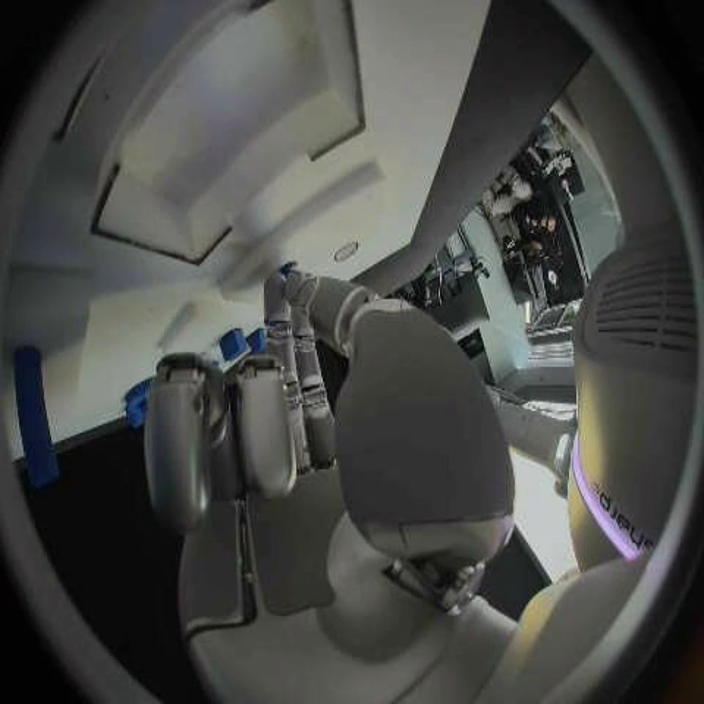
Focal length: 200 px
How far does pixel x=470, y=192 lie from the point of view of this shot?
6.9 inches
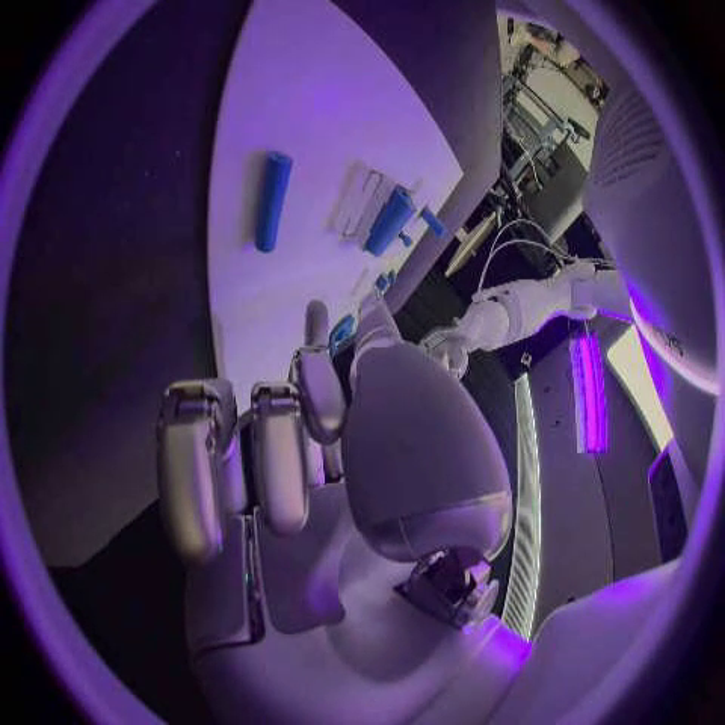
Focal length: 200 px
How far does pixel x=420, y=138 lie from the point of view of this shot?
5.9 inches
